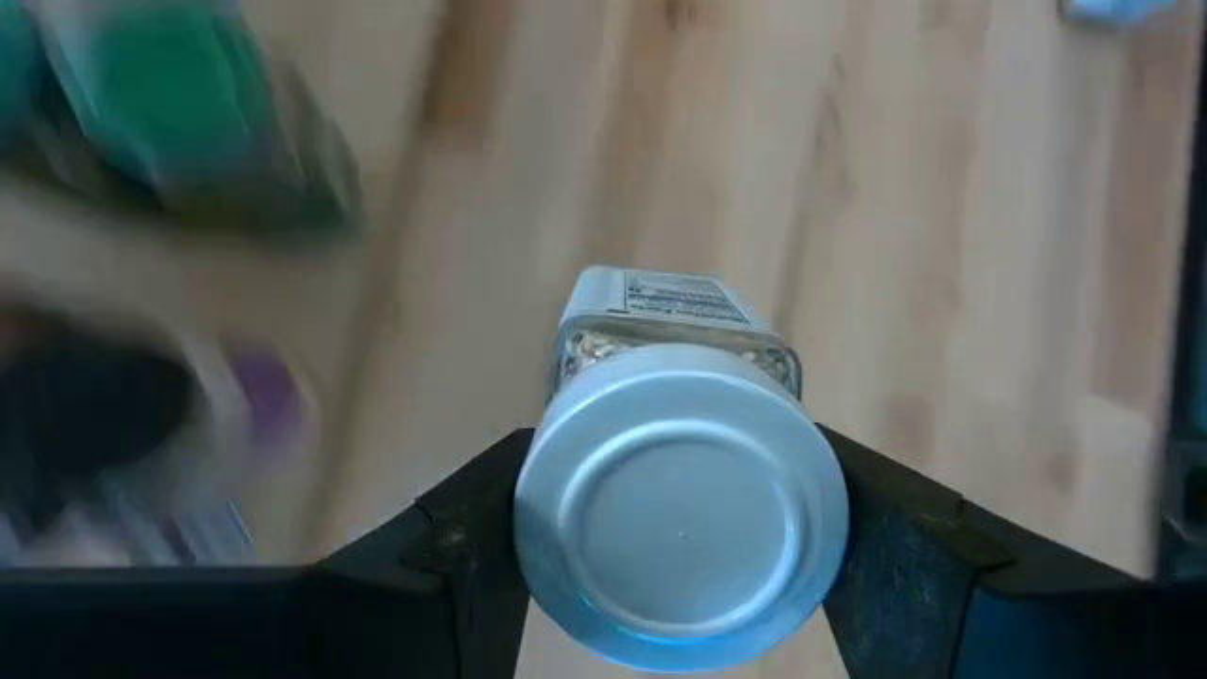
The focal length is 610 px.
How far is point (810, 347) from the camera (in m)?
0.321
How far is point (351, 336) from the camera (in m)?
0.287
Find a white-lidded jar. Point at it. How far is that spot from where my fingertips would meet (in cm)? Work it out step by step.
Where the fingertips would meet: pixel (663, 451), depth ≈ 11.0 cm
White-lidded jar: pixel (681, 489), depth ≈ 7.8 cm
Forward = object depth - fingertip depth = 7.8 - 11.0 = -3.2 cm
Right of the fingertips ≈ -0.1 cm
Down from the fingertips ≈ -0.1 cm
Total distance = √(forward² + right² + down²) = √((-3.2)² + (-0.1)² + (-0.1)²) = 3.2 cm
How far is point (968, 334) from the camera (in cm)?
33.5
